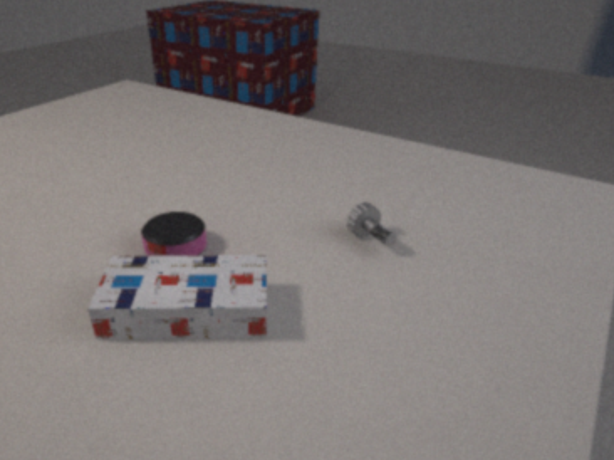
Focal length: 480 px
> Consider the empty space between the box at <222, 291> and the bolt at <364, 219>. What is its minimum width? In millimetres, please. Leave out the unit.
154
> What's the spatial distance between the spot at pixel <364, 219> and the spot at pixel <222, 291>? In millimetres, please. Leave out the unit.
252
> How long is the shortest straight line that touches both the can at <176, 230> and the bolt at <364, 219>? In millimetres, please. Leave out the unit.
195
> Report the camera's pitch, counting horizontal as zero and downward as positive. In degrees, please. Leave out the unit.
31
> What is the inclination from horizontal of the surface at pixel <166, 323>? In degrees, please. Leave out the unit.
90
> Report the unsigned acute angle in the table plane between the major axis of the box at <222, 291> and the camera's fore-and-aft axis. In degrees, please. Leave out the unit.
84
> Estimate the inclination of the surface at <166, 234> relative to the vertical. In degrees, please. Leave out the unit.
88
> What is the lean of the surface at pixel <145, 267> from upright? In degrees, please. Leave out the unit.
90
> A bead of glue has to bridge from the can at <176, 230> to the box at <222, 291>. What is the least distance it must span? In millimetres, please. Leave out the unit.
42
